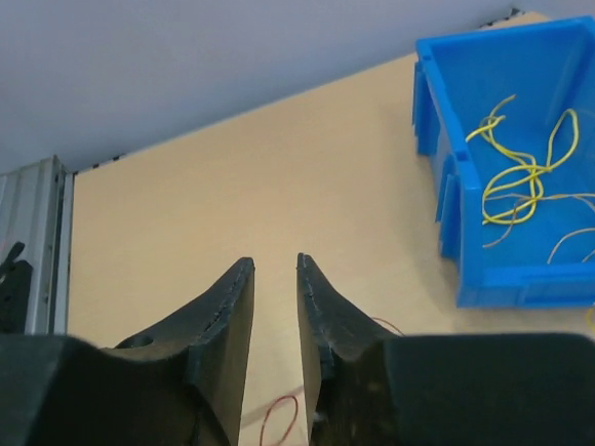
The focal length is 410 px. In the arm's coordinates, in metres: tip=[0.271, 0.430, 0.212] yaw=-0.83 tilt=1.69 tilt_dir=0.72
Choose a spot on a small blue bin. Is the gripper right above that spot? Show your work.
Small blue bin: at (557, 66)
Spot straight below the gripper: (323, 434)
Error right in the image ≈ 0.244 m
Error up in the image ≈ 0.262 m
Image right, in the arm's axes = (cos(yaw), sin(yaw)) = (cos(-0.83), sin(-0.83)) = (0.675, -0.738)
Image up, in the arm's axes = (-sin(yaw), cos(yaw)) = (0.738, 0.675)
Move = error right × image right + error up × image up = 0.244 × (0.675, -0.738) + 0.262 × (0.738, 0.675) = (0.358, -0.003) m
New position = tip + move = (0.271, 0.430) + (0.358, -0.003) = (0.629, 0.427) m
Distance to move = √(0.358² + (-0.003)²) = 0.358 m
Lined up (within 0.02 m)? 0.358 ≥ 0.02, so no
